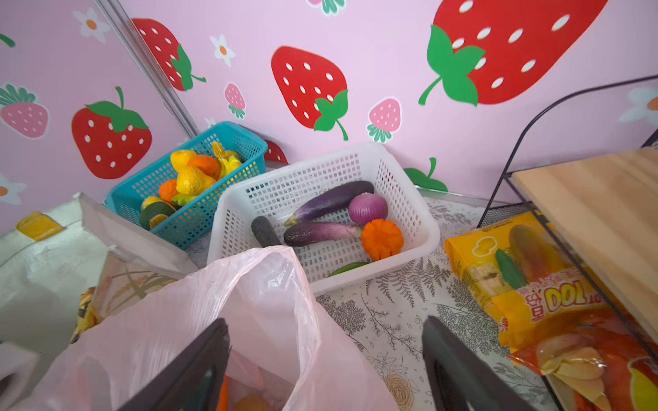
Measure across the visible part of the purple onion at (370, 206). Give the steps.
Actual span ≈ 7.2 cm
Opposite edges: (348, 214), (386, 202)
Span in the image = sqrt((386 - 348)^2 + (214 - 202)^2) = 40 px
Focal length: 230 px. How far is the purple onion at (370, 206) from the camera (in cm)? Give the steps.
Distance = focal length * actual span / span in the image = 230 * 7.2 / 40 = 41.4 cm
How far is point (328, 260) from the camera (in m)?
0.437
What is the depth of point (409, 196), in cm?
37.4
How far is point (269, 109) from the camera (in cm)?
58.8
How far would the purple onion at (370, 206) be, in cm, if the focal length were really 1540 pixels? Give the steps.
Distance = focal length * actual span / span in the image = 1540 * 7.2 / 40 = 277.2 cm
